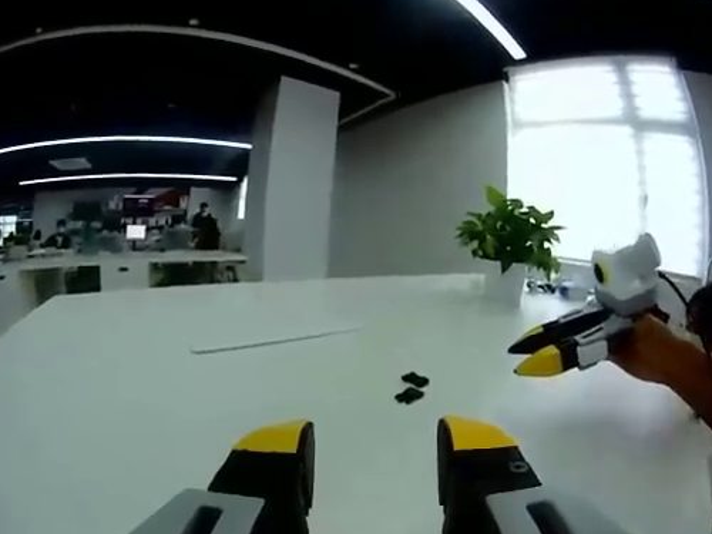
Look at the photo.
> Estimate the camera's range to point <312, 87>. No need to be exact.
About 9 ft.
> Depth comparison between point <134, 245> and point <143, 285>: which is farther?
Point <134, 245>.
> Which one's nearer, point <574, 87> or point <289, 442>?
Point <289, 442>.
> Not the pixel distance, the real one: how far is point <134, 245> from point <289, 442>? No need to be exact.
About 15 ft.
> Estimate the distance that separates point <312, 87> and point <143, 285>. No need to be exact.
About 8 ft.
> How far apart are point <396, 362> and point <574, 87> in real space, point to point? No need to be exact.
About 9 ft.
